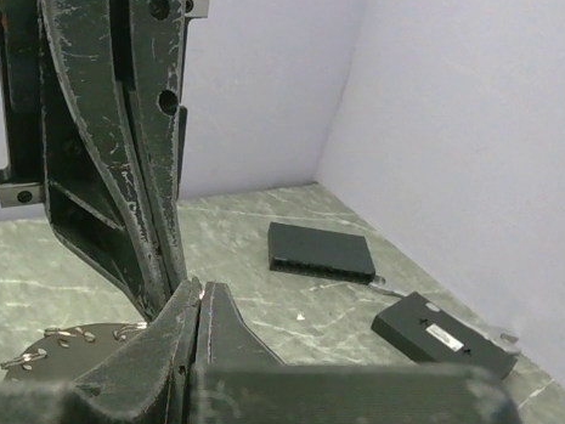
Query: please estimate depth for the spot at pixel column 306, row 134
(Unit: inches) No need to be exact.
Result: Around 41 inches
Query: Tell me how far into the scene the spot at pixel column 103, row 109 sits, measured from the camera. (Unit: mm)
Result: Around 175 millimetres
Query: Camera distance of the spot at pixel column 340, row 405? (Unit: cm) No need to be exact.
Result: Around 3 centimetres
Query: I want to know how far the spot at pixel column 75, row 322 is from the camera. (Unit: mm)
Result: Around 616 millimetres
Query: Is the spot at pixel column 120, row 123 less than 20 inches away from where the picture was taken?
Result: Yes
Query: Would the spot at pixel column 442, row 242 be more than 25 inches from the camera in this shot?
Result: Yes
